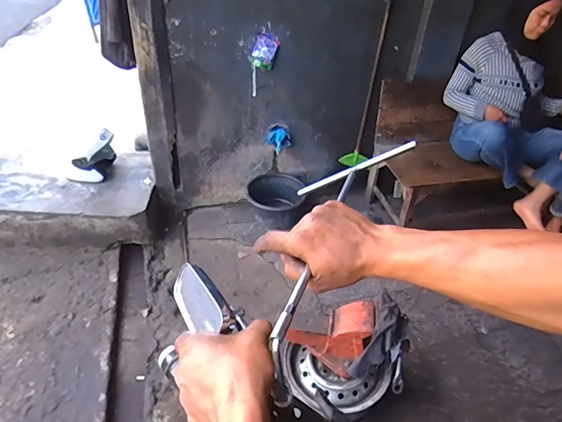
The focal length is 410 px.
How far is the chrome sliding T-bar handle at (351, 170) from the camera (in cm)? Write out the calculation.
Edges: (297, 194), (417, 142)
True size parallel to the image plane: about 18.7 cm
Apparent size = sqrt((417 - 297)^2 + (194 - 142)^2) = 131 px
Depth = focal length * true size / apparent size = 410 * 18.7 / 131 = 58.5 cm
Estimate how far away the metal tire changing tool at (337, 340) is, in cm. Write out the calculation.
Edges: (372, 301), (333, 373)
True size parallel to the image plane: about 26.1 cm
Apparent size = sqrt((372 - 333)^2 + (373 - 301)^2) = 82 px
Depth = focal length * true size / apparent size = 410 * 26.1 / 82 = 130.5 cm
